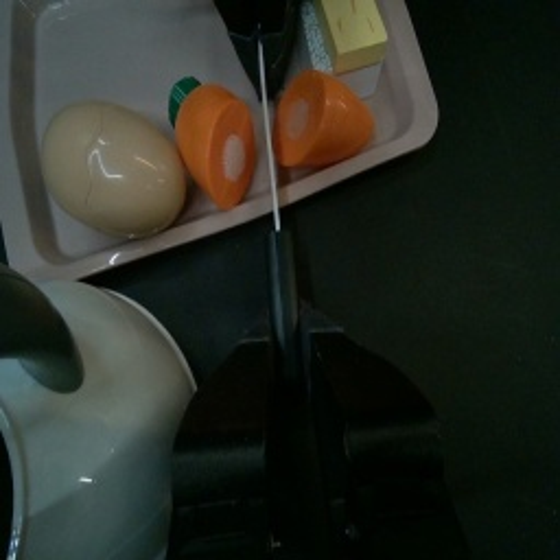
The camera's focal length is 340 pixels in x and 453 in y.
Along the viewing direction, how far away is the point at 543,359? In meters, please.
Close to 0.170 m.
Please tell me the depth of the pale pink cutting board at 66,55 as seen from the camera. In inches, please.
7.7 in.
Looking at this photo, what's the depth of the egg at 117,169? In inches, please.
5.7 in or so.
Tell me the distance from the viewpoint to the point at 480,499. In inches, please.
6.2 in or so.
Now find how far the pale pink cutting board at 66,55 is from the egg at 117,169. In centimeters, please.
Approximately 9.8 cm.
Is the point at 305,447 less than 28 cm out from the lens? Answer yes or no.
yes
